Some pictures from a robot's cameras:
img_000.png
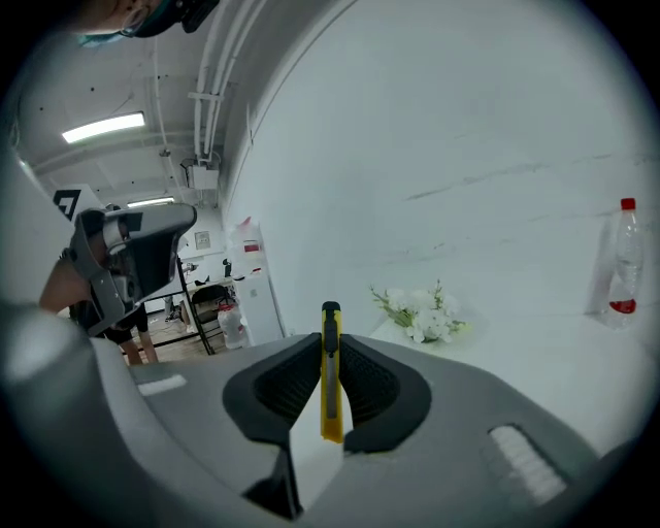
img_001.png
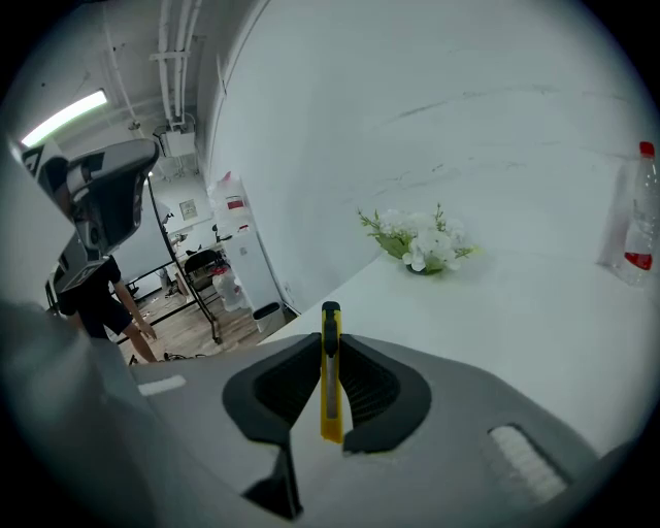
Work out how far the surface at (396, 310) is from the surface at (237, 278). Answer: Close to 1359 mm.
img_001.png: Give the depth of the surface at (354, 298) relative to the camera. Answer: 238 mm from the camera.
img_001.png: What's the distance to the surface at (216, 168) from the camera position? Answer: 1649 mm from the camera.
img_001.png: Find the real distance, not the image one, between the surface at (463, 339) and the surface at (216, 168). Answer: I'd say 2620 mm.
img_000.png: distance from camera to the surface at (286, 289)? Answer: The camera is 1053 mm from the surface at (286, 289).
